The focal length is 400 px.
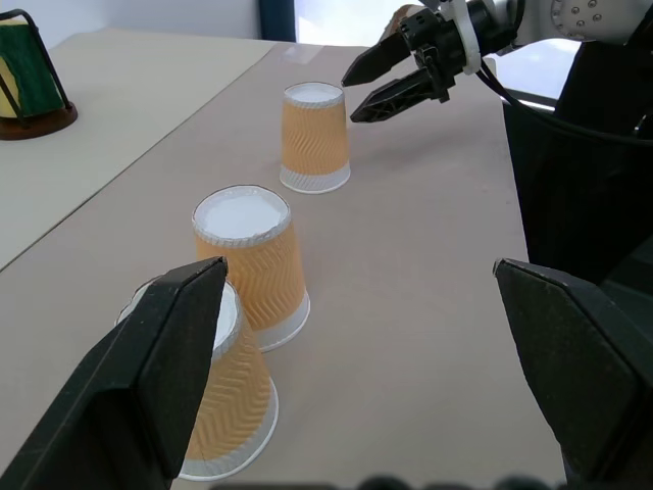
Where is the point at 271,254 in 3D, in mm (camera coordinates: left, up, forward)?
(31, -5, 221)

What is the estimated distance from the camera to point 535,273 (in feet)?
0.280

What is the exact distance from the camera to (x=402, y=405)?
0.738 ft

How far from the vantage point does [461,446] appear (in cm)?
20.7

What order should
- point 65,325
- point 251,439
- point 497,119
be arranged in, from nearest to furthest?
point 251,439, point 65,325, point 497,119

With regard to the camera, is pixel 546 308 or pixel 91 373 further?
pixel 546 308

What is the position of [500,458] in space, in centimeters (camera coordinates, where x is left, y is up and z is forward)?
(-8.6, -10.7, 20.2)

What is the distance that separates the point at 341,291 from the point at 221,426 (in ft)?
0.439

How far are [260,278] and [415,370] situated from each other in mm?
107

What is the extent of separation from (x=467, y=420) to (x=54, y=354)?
24.7cm

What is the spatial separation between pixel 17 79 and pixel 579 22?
0.582 meters

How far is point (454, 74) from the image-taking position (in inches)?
14.15

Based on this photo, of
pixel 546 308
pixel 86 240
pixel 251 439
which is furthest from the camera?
pixel 86 240

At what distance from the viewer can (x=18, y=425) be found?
0.698 feet

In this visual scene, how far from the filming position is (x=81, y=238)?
13.03 inches

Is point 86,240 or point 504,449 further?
point 86,240

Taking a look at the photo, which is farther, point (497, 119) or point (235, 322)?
point (497, 119)

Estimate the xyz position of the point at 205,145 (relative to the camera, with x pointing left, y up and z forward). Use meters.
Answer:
(0.139, 0.113, 0.455)

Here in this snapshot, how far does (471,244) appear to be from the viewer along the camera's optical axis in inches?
13.08

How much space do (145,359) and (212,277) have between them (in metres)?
0.033

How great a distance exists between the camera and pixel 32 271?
301mm

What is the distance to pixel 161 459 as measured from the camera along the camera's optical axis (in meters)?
0.068

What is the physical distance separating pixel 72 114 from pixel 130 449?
565 millimetres
